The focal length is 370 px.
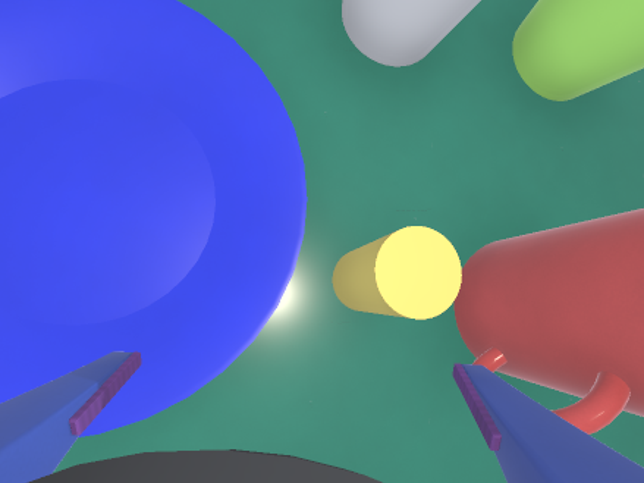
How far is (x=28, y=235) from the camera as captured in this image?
0.176 m

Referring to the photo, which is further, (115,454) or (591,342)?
(115,454)

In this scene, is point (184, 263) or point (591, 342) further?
point (184, 263)

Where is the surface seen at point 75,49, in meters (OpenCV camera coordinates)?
(-0.123, -0.096, 0.188)

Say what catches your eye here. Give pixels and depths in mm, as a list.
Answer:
- plate (110, 190): 186 mm
- cup (606, 28): 188 mm
- cylinder (401, 275): 136 mm
- mug (597, 313): 126 mm

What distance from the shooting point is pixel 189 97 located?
196 millimetres

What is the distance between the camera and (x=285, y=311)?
19.7cm

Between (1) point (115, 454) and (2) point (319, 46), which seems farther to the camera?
(2) point (319, 46)

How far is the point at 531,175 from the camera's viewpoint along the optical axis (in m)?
0.240

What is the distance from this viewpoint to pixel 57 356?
0.166m

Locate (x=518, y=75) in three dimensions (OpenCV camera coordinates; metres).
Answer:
(0.134, -0.112, 0.249)

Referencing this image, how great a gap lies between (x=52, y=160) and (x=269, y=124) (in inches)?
4.23

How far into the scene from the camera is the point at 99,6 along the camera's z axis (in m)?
0.186

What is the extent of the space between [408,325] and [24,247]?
199 millimetres

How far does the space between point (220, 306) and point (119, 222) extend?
66mm

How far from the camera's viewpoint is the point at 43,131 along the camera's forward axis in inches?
7.25

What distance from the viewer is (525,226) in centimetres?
23.4

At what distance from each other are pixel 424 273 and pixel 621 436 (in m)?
0.207
